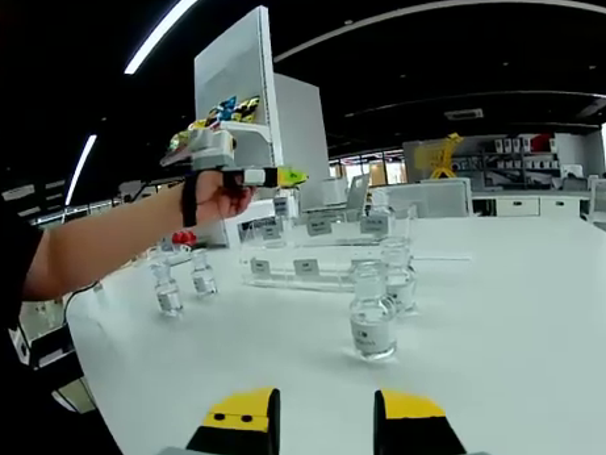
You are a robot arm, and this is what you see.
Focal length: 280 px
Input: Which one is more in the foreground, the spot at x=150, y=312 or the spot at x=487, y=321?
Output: The spot at x=487, y=321.
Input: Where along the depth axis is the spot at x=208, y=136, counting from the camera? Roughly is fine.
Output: Approximately 41 centimetres.
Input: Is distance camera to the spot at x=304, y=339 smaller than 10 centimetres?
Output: No.
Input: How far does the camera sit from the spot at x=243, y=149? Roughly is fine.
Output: Approximately 140 centimetres.
